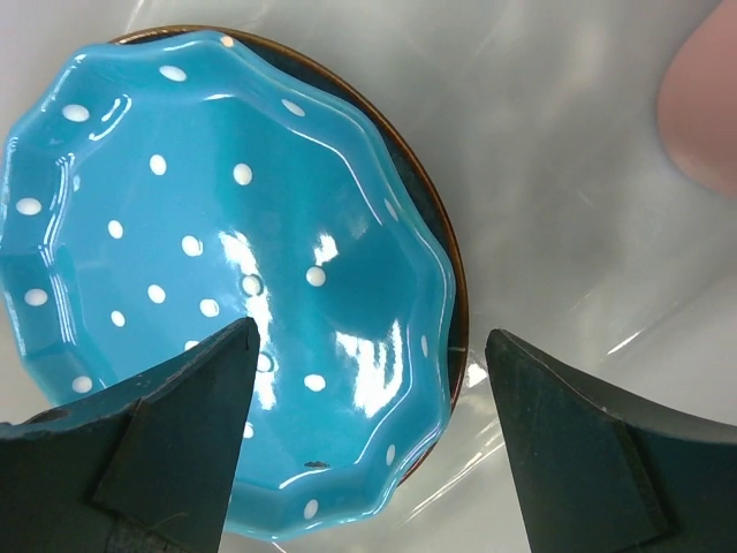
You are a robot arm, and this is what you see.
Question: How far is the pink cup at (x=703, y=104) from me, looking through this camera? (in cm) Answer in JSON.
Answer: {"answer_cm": 14.5}

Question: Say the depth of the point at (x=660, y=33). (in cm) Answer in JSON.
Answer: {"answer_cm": 14.3}

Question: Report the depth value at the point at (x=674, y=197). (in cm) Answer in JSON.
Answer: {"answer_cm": 15.5}

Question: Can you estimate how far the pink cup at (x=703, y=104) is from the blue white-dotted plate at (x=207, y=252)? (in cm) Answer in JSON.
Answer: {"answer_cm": 18.0}

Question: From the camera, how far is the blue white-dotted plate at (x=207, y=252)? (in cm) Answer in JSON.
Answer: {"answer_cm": 17.4}

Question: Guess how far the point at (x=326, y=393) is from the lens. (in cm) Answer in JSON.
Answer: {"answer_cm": 17.6}

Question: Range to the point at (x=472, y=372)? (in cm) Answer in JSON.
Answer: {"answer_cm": 19.2}

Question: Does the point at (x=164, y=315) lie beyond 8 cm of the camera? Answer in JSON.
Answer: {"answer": true}

